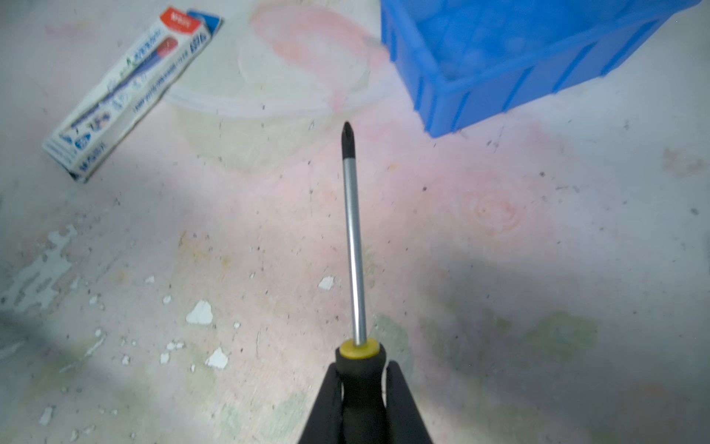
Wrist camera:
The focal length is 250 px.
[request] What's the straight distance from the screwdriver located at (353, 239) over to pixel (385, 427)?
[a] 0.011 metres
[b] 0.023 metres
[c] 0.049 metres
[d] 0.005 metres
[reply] c
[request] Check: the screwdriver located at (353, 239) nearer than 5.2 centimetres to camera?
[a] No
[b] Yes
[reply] a
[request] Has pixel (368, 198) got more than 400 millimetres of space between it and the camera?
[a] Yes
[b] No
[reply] b
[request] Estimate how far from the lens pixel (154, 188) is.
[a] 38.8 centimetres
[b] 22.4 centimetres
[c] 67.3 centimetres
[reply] b
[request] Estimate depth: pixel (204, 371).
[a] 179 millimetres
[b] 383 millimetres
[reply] a
